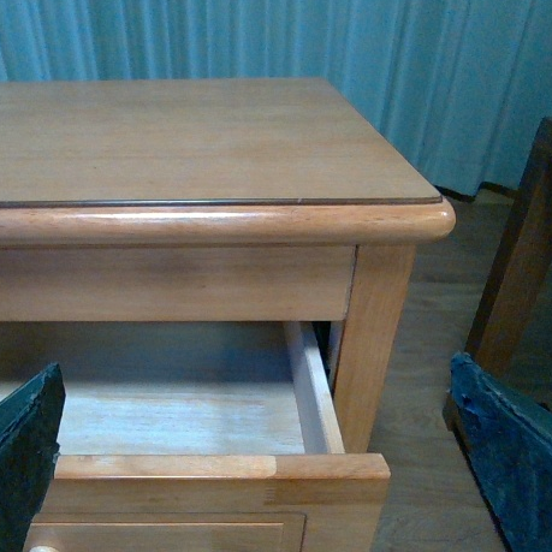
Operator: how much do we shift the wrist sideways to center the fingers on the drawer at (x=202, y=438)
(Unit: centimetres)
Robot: 1.6 cm to the left
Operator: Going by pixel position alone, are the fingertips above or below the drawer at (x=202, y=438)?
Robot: above
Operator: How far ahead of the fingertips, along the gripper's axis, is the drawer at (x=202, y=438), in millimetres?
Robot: 184 mm
